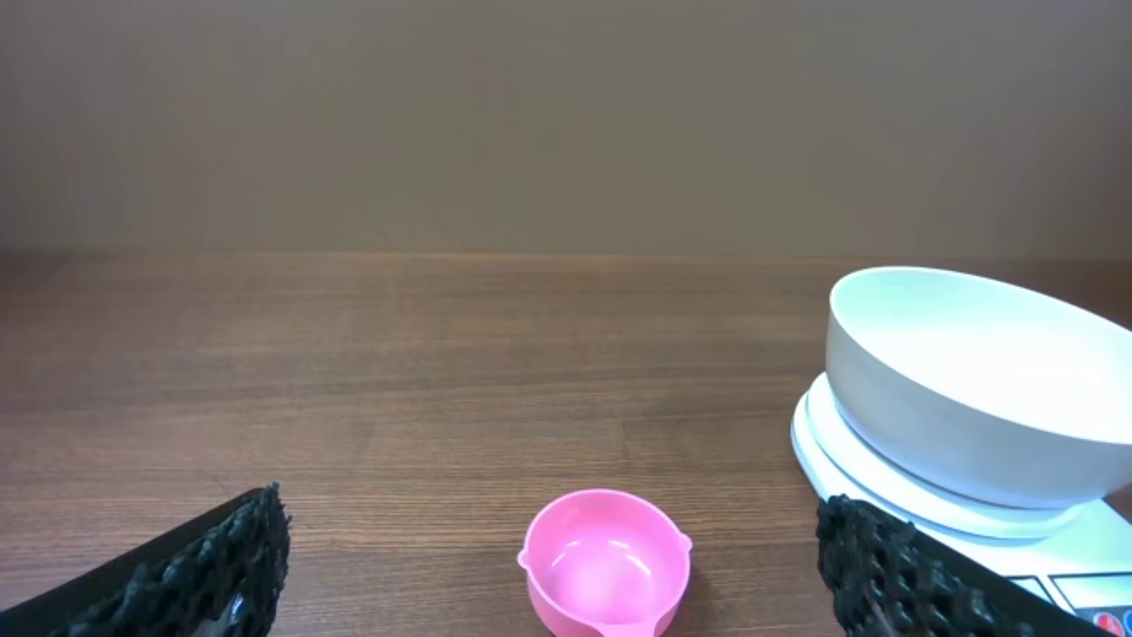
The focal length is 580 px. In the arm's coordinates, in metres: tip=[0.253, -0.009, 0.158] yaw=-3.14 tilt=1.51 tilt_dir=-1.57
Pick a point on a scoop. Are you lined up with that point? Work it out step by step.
Scoop: pixel (604, 565)
Going straight down, the gripper lands: below the image
Offset right in the image ≈ 0.024 m
Offset up in the image ≈ 0.118 m
Image right, in the arm's axes = (cos(yaw), sin(yaw)) = (cos(-3.14), sin(-3.14)) = (-1.000, -0.002)
Image up, in the arm's axes = (-sin(yaw), cos(yaw)) = (0.002, -1.000)
Move = offset right × image right + offset up × image up = 0.024 × (-1.000, -0.002) + 0.118 × (0.002, -1.000) = (-0.024, -0.118) m
New position = tip + move = (0.253, -0.009) + (-0.024, -0.118) = (0.229, -0.127) m
Distance to move = √((-0.024)² + (-0.118)²) = 0.120 m
Lined up (within 0.02 m)? 0.120 ≥ 0.02, so no
